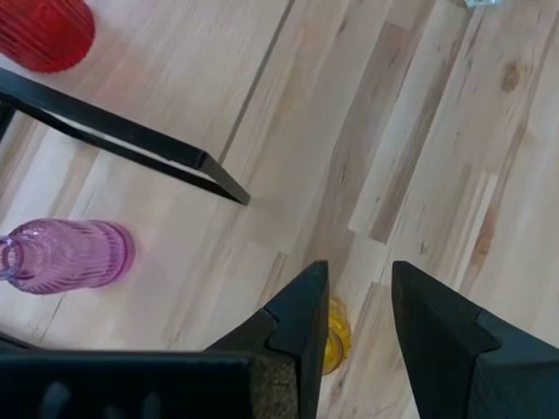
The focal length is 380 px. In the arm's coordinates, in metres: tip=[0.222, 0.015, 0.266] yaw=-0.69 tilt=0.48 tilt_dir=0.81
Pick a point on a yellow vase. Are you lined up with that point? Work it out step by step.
Yellow vase: pixel (340, 332)
Going straight down, the gripper lands at: (332, 268)
Error right in the image ≈ 0.003 m
Error up in the image ≈ -0.047 m
Image right, in the arm's axes = (cos(yaw), sin(yaw)) = (cos(-0.69), sin(-0.69)) = (0.771, -0.637)
Image up, in the arm's axes = (-sin(yaw), cos(yaw)) = (0.637, 0.771)
Move = error right × image right + error up × image up = 0.003 × (0.771, -0.637) + (-0.047) × (0.637, 0.771) = (-0.028, -0.038) m
New position = tip + move = (0.222, 0.015) + (-0.028, -0.038) = (0.194, -0.023) m
Length of the move = √((-0.028)² + (-0.038)²) = 0.047 m
Lined up (within 0.02 m)? 0.047 ≥ 0.02, so no
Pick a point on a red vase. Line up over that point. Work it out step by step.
Red vase: pixel (40, 30)
Going straight down, the gripper lands at: (332, 268)
Error right in the image ≈ -0.175 m
Error up in the image ≈ 0.136 m
Image right, in the arm's axes = (cos(yaw), sin(yaw)) = (cos(-0.69), sin(-0.69)) = (0.771, -0.637)
Image up, in the arm's axes = (-sin(yaw), cos(yaw)) = (0.637, 0.771)
Move = error right × image right + error up × image up = -0.175 × (0.771, -0.637) + 0.136 × (0.637, 0.771) = (-0.048, 0.216) m
New position = tip + move = (0.222, 0.015) + (-0.048, 0.216) = (0.174, 0.231) m
Length of the move = √((-0.048)² + 0.216²) = 0.221 m
Lined up before the move (within 0.02 m)? 0.221 ≥ 0.02, so no
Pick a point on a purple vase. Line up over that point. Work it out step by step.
Purple vase: pixel (57, 256)
Going straight down, the gripper lands at: (332, 268)
Error right in the image ≈ -0.213 m
Error up in the image ≈ 0.010 m
Image right, in the arm's axes = (cos(yaw), sin(yaw)) = (cos(-0.69), sin(-0.69)) = (0.771, -0.637)
Image up, in the arm's axes = (-sin(yaw), cos(yaw)) = (0.637, 0.771)
Move = error right × image right + error up × image up = -0.213 × (0.771, -0.637) + 0.010 × (0.637, 0.771) = (-0.158, 0.143) m
New position = tip + move = (0.222, 0.015) + (-0.158, 0.143) = (0.064, 0.158) m
Length of the move = √((-0.158)² + 0.143²) = 0.213 m
Lined up before the move (within 0.02 m)? 0.213 ≥ 0.02, so no
